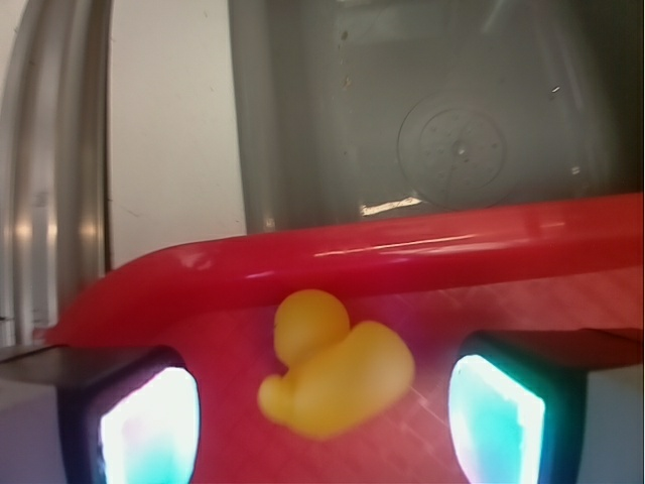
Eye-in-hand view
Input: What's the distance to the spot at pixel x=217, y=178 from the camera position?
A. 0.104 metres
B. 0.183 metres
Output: A
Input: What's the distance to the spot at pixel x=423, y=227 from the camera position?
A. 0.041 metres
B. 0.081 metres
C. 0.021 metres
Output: B
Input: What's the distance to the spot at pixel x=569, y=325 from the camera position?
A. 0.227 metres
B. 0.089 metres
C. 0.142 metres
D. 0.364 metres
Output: B
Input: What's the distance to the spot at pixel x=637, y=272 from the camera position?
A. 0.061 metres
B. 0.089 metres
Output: B
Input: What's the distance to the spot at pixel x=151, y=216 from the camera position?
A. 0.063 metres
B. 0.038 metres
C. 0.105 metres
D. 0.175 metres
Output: C
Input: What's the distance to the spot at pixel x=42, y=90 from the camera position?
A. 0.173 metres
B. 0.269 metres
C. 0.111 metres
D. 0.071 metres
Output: C
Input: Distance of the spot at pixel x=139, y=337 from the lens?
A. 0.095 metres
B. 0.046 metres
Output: A
